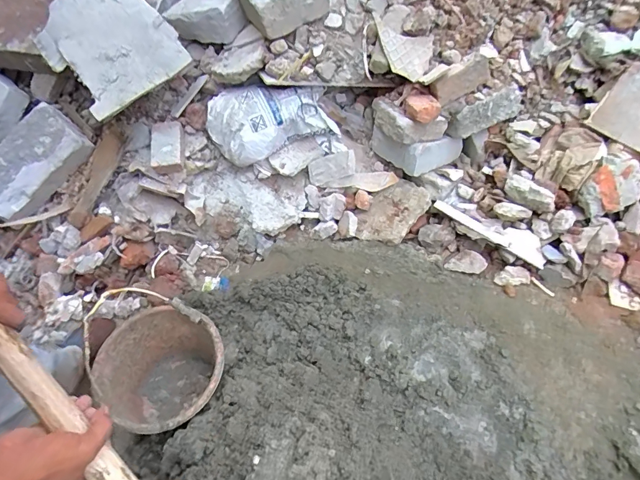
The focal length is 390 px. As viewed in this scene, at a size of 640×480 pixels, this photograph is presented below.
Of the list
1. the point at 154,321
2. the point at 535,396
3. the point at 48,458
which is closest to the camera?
the point at 48,458

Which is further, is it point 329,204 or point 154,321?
point 329,204

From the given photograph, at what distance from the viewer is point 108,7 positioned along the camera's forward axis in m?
1.033

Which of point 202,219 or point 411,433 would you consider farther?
point 202,219

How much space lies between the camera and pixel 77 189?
45.21 inches

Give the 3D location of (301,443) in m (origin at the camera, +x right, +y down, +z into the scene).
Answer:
(-0.031, 0.331, 0.654)

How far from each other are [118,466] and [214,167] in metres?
0.847

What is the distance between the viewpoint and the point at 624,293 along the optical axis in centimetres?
95.0

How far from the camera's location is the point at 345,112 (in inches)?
46.70

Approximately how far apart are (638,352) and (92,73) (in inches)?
58.54

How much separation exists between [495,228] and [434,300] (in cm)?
25.2

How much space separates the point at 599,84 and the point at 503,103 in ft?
0.754

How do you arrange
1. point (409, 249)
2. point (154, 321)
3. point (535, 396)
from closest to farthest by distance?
1. point (535, 396)
2. point (154, 321)
3. point (409, 249)

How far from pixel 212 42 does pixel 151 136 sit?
31.5 cm

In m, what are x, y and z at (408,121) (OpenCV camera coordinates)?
(0.235, -0.316, 1.017)

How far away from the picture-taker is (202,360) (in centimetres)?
104.5

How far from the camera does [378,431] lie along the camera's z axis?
85.8cm

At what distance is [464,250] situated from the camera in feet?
3.448

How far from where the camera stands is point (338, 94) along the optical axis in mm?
1181

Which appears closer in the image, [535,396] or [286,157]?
[535,396]

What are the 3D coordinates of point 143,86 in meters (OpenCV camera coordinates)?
(-0.455, -0.399, 0.991)

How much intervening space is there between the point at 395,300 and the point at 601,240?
53.7 cm

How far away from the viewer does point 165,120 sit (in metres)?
1.116
